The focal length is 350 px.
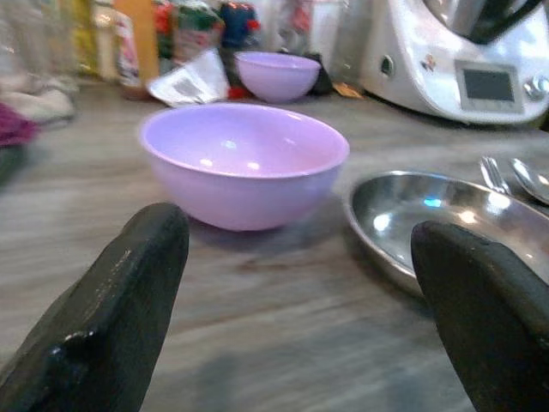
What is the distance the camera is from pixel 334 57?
2.359 feet

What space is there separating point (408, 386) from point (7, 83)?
504mm

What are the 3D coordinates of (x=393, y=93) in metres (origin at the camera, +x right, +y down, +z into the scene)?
(0.204, -0.196, 0.615)

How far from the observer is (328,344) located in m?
0.18

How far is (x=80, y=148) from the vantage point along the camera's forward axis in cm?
35.8

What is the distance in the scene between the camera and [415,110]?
2.101 feet

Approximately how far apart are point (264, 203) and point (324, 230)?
0.07 meters

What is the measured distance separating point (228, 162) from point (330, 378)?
0.625 feet

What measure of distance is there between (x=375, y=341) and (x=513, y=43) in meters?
0.65

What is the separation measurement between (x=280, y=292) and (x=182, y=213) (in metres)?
0.12

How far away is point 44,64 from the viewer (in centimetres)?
49.4

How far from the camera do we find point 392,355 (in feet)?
0.59

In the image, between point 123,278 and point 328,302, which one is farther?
point 328,302

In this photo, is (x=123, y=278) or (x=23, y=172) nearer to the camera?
(x=123, y=278)

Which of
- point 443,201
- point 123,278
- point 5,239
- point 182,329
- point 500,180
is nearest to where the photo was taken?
point 123,278

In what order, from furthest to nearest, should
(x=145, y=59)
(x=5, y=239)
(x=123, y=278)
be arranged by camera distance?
(x=145, y=59) > (x=5, y=239) > (x=123, y=278)

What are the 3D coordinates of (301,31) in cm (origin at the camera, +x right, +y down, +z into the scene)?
(4.5, -33.3, 67.0)

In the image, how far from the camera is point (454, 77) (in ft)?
1.81

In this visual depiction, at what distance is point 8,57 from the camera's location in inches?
18.94

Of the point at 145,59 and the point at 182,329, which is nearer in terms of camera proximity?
the point at 182,329

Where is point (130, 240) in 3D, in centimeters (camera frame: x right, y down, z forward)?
(-3.2, 0.8, 7.5)

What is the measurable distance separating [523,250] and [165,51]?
0.54 m

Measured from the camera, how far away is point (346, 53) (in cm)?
72.6
